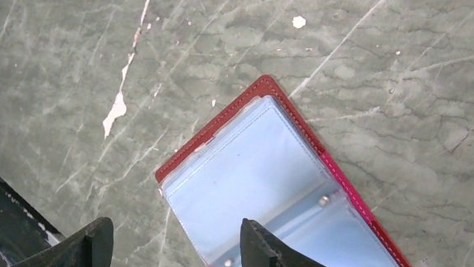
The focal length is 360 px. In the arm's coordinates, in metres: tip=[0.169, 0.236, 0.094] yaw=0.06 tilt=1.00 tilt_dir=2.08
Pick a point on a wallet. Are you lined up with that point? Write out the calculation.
Wallet: pixel (254, 171)
Spot straight below the gripper: (252, 211)
Offset right in the picture ≈ 0.001 m
Offset up in the picture ≈ 0.024 m
Picture right, in the arm's axes = (cos(yaw), sin(yaw)) = (cos(0.06), sin(0.06)) = (0.998, 0.060)
Picture up, in the arm's axes = (-sin(yaw), cos(yaw)) = (-0.060, 0.998)
Move = offset right × picture right + offset up × picture up = 0.001 × (0.998, 0.060) + 0.024 × (-0.060, 0.998) = (0.000, 0.024) m
New position = tip + move = (0.169, 0.236) + (0.000, 0.024) = (0.169, 0.260) m
Distance to move = √(0.000² + 0.024²) = 0.024 m
Lined up (within 0.02 m)? 0.024 ≥ 0.02, so no
